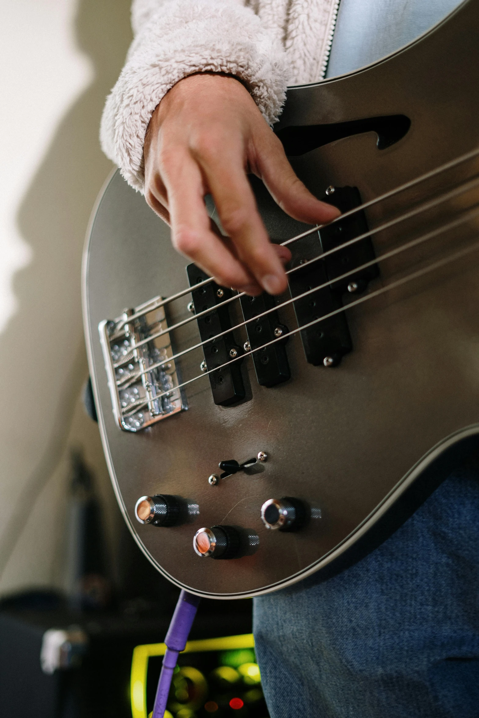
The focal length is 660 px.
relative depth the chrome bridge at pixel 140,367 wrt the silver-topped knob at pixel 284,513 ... 12.9 centimeters.
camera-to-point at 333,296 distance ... 36.4 centimeters.
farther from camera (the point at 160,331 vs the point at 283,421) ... The point at 160,331.
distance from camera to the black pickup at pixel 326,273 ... 36.8 centimeters.
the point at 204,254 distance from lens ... 33.4 centimeters.
